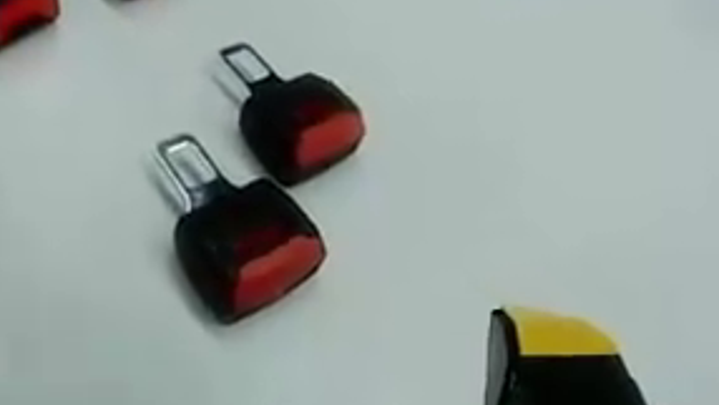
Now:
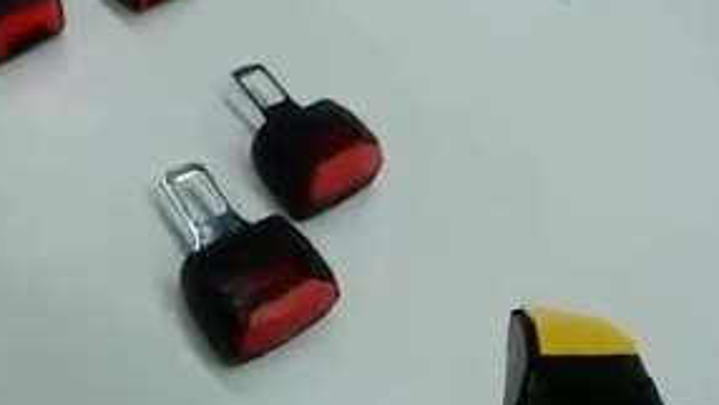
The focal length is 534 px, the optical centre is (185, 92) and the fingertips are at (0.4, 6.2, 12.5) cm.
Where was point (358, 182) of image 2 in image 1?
[341, 149]
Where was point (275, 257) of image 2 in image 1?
[263, 219]
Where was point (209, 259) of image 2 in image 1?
[200, 220]
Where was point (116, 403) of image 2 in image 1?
[115, 363]
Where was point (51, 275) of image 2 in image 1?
[51, 244]
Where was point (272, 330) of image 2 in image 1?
[263, 287]
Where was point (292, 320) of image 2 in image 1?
[282, 277]
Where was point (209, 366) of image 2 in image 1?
[203, 324]
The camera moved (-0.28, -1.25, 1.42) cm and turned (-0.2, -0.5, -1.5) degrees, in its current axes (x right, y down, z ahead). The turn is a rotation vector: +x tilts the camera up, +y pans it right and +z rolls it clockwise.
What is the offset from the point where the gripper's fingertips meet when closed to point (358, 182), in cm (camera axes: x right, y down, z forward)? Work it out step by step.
In image 1: (341, 149)
Lens distortion: small
Corrected for the turn = (341, 149) rotated by (0.2, 0.5, 1.5) degrees = (344, 151)
Shift in y = 151 − 182 = -31 px
Pixels from centre = 151 − 92 = 59 px
Depth = (focal length × move down − pixels from centre × move ahead) ÷ shift = (534 × (-1.25) − 59 × 1.42) ÷ (-31) = (-667.5 − 83.78) ÷ (-31) = -751.28 ÷ (-31) = 24.2 cm
Right of the camera ≈ 8.2 cm
Down from the camera ≈ 4.3 cm
From the fingertips = (right, down, depth) − fingertips = (8.2, 4.3, 24.2) − (0.4, 6.2, 12.5) = (7.8, -1.9, 11.7) cm
Between the fingers? no
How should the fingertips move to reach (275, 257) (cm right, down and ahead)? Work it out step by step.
In image 1: (263, 219)
Lens distortion: too large to triangulate
Depth ≈ 19.7 cm
Right of the camera ≈ 3.5 cm
Down from the camera ≈ 6.4 cm
From the fingertips = (right, down, depth) − fingertips = (3.5, 6.4, 19.7) − (0.4, 6.2, 12.5) = (3.1, 0.2, 7.2) cm
Between the fingers? no
